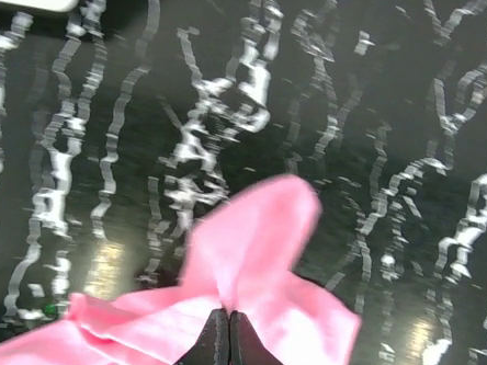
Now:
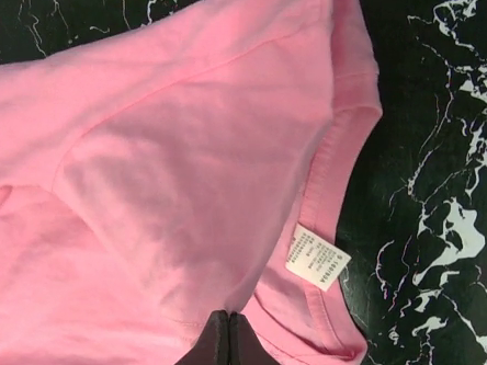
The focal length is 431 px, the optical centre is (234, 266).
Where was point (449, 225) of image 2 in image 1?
out of view
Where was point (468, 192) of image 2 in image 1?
out of view
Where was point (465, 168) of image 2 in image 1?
out of view
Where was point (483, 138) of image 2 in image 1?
out of view
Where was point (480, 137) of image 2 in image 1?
out of view
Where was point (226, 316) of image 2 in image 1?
on the gripper
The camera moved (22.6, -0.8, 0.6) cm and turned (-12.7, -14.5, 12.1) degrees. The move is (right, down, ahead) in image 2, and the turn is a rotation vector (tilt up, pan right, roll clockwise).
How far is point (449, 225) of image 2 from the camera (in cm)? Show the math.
In image 1: out of view, so can't triangulate
Depth by eye ≈ 26.2 cm
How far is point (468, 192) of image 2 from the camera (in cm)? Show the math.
In image 1: out of view, so can't triangulate
Depth by eye ≈ 25.3 cm
